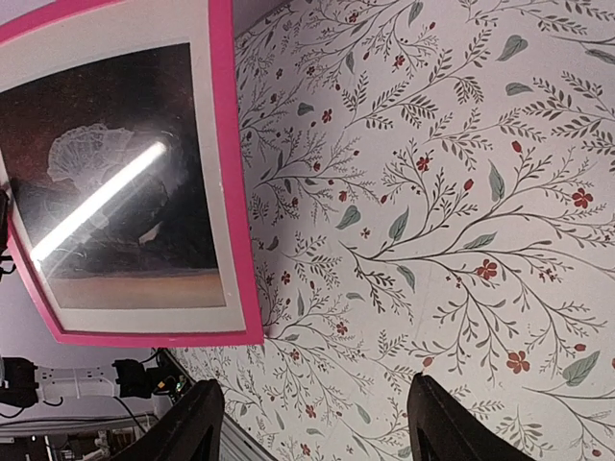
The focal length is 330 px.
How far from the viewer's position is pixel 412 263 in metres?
0.274

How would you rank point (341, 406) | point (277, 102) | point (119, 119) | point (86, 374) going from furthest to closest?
point (86, 374)
point (277, 102)
point (341, 406)
point (119, 119)

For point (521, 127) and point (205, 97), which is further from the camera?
point (205, 97)

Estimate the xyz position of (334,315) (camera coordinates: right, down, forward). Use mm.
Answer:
(27, 92, 337)

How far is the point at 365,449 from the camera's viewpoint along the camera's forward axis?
0.288m

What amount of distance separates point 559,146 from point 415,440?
8.48 inches

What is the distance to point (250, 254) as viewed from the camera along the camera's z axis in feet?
1.120

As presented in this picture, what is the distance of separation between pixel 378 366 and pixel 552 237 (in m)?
0.193

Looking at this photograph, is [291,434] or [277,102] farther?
[277,102]

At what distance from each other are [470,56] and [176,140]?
10.69 inches

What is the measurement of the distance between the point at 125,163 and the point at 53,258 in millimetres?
176

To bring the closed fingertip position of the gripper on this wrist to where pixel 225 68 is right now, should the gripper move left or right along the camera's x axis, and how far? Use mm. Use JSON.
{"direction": "left", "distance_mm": 73}

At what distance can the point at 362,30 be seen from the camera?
1.076ft

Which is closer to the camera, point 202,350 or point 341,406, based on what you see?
point 341,406

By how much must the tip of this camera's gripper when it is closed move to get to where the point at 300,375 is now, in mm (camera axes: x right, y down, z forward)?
(-12, 125, 277)

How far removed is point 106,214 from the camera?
299mm

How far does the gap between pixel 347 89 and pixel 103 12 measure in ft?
0.879

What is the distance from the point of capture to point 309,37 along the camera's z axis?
0.398m

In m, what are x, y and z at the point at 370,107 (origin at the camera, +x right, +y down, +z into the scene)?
(0.063, -0.125, 0.317)

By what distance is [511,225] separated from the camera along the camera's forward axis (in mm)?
211

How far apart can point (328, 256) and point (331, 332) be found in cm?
8.2

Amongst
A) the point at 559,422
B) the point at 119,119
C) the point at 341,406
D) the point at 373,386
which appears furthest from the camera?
the point at 341,406

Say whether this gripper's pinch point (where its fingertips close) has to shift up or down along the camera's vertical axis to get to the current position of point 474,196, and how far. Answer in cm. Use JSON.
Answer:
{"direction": "up", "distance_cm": 7.8}

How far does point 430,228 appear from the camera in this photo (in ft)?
0.864

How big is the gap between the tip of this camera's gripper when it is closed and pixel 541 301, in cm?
19.0

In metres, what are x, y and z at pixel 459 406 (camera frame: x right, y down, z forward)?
(0.039, 0.046, 0.070)

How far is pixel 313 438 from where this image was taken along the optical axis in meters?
0.345
